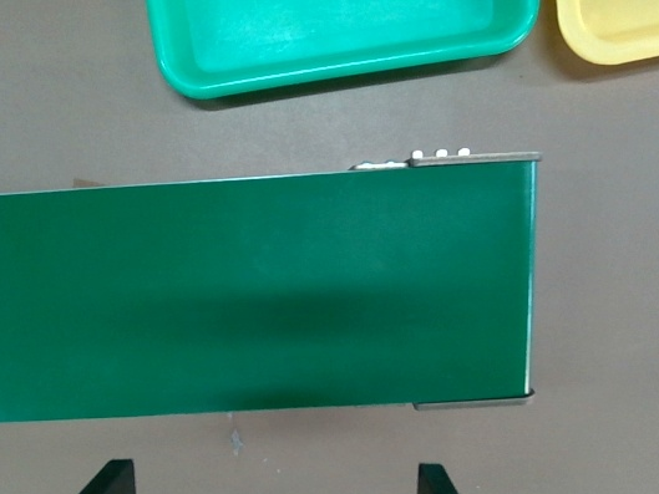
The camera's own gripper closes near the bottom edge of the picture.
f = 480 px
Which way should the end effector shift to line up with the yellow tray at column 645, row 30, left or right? right
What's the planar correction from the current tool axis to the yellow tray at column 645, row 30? 23.8 centimeters to the right, 22.2 centimeters up.
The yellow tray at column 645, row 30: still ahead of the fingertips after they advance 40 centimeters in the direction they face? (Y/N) N.
